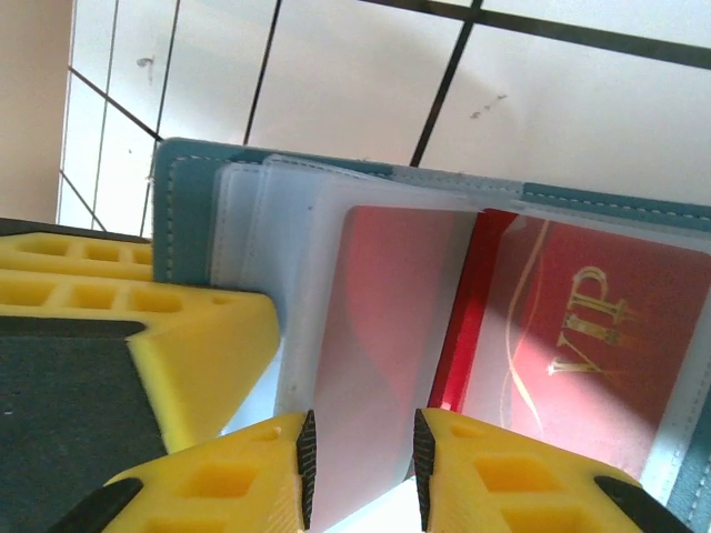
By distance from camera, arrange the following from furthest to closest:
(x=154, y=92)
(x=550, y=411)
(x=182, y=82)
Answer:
(x=154, y=92) > (x=182, y=82) > (x=550, y=411)

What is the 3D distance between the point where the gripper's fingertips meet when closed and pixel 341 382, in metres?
0.021

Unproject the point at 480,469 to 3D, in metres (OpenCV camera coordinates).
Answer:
(0.020, 0.031, 0.069)

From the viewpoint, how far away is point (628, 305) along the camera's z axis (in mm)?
103

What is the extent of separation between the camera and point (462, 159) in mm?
135

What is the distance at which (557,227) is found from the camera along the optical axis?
113 millimetres

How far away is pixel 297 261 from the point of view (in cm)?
9.6

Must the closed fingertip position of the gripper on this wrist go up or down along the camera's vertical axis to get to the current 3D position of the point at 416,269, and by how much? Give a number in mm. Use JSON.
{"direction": "up", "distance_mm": 35}

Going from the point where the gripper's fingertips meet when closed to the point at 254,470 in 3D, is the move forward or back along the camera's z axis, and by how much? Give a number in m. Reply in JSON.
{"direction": "back", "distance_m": 0.025}

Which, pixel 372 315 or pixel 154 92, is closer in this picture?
pixel 372 315

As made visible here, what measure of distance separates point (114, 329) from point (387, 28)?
131mm

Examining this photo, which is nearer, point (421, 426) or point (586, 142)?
point (421, 426)

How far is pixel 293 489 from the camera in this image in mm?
70

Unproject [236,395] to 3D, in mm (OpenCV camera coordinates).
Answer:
(-27, 29, 100)

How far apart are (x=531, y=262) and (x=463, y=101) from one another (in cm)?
5.4

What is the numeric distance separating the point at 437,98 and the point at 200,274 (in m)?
0.091

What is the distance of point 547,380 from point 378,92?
0.109 m

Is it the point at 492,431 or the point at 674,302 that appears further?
the point at 674,302

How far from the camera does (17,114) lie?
17.62 inches

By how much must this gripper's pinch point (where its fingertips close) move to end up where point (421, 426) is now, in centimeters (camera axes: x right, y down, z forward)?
(1.1, -0.4, -0.8)

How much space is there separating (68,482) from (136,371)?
0.026 m

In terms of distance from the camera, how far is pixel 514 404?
12.6 centimetres

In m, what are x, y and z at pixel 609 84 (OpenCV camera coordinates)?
(0.062, -0.046, 0.106)

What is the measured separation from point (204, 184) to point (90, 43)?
366 millimetres

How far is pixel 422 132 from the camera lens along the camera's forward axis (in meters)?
0.144

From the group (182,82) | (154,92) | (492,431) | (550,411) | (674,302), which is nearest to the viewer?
(492,431)

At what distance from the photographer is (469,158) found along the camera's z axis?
133 mm
